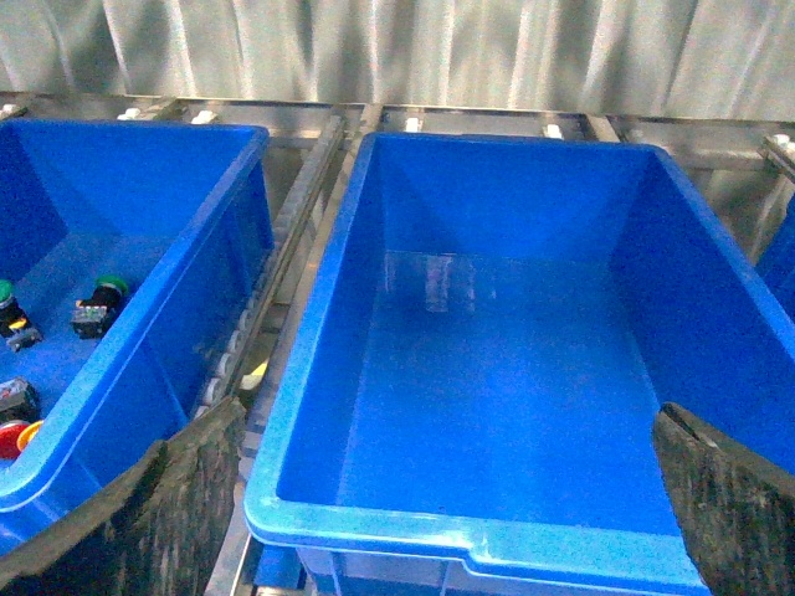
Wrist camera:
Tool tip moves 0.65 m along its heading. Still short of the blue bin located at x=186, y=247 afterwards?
no

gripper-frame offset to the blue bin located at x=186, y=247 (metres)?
left by 0.193 m, down by 0.104 m, forward by 0.324 m

